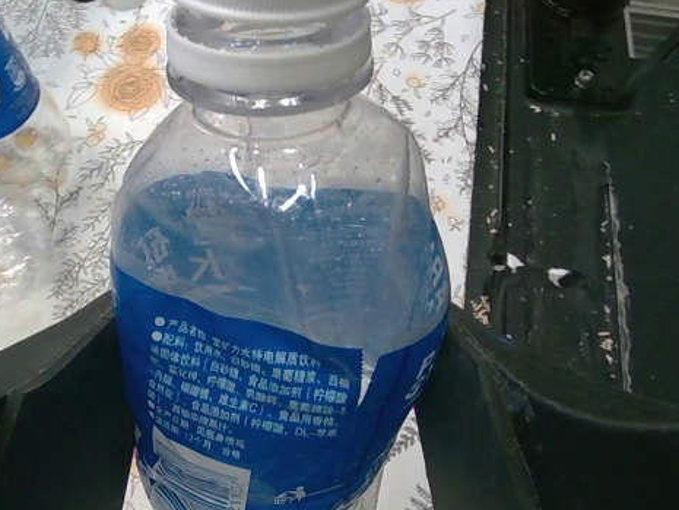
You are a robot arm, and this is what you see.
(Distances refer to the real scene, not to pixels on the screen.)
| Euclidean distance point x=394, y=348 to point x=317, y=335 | 1.4 cm. |
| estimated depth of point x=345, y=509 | 12.7 cm. |
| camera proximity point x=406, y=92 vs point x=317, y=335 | Point x=317, y=335. |
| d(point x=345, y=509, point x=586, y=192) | 30.4 cm. |
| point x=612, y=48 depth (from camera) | 41.7 cm. |
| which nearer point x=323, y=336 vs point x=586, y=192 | Point x=323, y=336. |
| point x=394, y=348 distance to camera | 9.8 cm. |
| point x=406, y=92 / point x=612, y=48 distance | 15.5 cm. |
